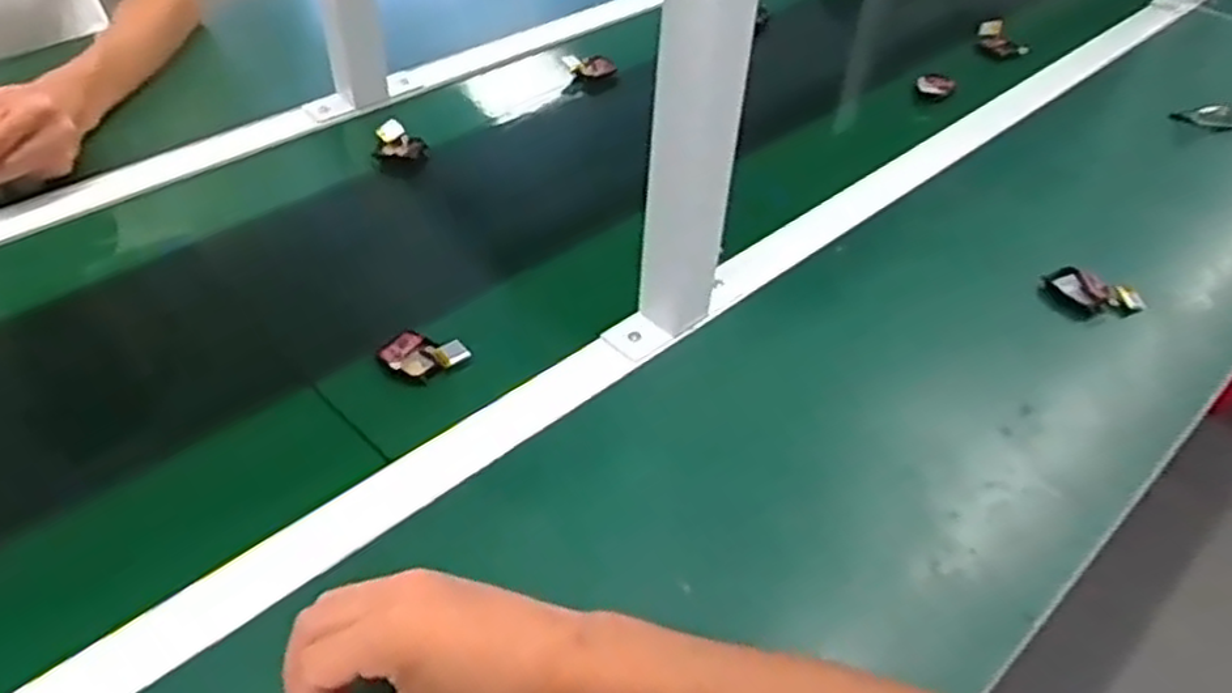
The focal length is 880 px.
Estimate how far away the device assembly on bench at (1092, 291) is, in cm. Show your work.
Edge pixels: (1043, 276), (1140, 312)
Actual span ≈ 8.4 cm
Apparent span = √((1140 − 1043)² + (312 − 276)²) = 103 px
Distance = focal length × actual span / apparent span = 880 × 8.4 / 103 = 71.8 cm
